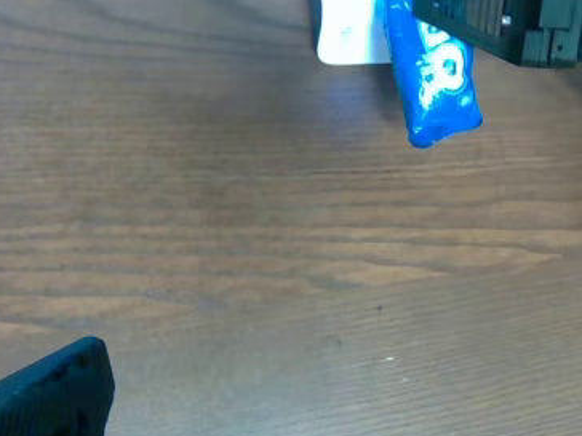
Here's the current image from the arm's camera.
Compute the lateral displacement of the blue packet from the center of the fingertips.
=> right: 4.8 cm
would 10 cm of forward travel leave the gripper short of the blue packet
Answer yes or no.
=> yes
